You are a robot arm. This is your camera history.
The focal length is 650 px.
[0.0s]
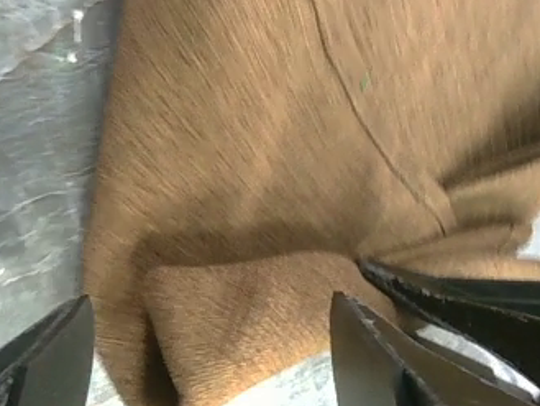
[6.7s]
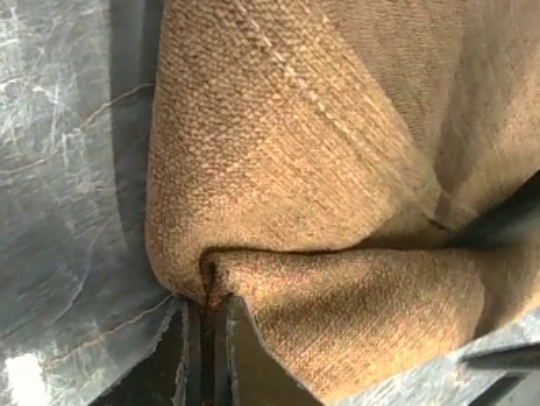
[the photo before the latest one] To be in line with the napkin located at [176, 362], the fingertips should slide 9 millimetres left.
